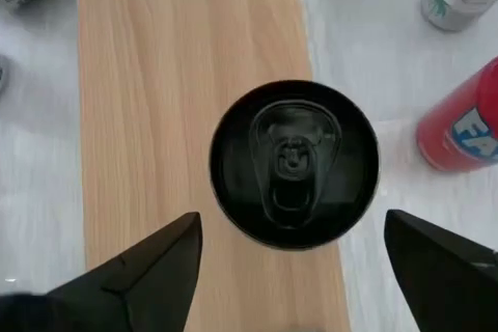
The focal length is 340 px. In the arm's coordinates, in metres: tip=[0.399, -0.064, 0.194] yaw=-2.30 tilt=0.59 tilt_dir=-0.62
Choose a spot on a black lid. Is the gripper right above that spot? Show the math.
Black lid: at (294, 155)
Spot straight below the gripper: (296, 232)
Error right in the image ~ 0.000 m
Error up in the image ~ 0.024 m
Image right, in the arm's axes = (cos(yaw), sin(yaw)) = (cos(-2.30), sin(-2.30)) = (-0.666, -0.746)
Image up, in the arm's axes = (-sin(yaw), cos(yaw)) = (0.746, -0.666)
Move = error right * image right + error up * image up = 0.000 * (-0.666, -0.746) + 0.024 * (0.746, -0.666) = (0.018, -0.016) m
New position = tip + move = (0.399, -0.064) + (0.018, -0.016) = (0.417, -0.080) m
Length of the move = sqrt(0.018**2 + (-0.016)**2) = 0.024 m
Lined up (within 0.02 m)? 0.024 >= 0.02, so no
